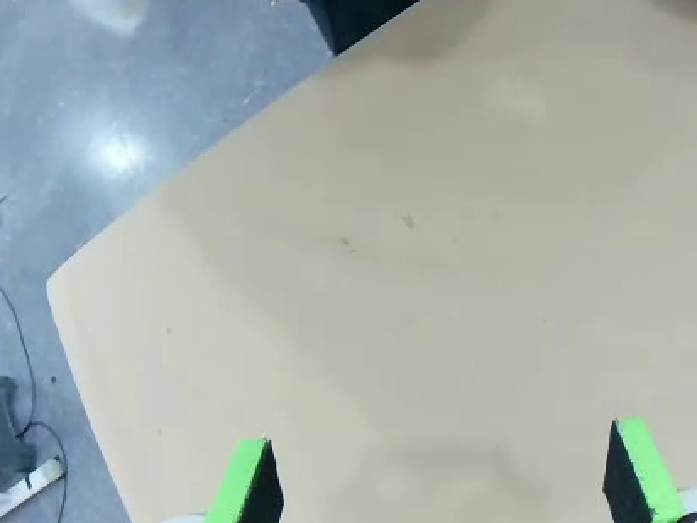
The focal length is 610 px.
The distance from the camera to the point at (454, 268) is 48.3 centimetres.
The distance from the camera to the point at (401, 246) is 50.2 centimetres.
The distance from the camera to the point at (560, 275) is 45.3 centimetres.
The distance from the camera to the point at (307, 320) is 51.4 centimetres.
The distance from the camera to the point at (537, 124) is 48.8 centimetres.
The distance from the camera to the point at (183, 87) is 180.2 centimetres.
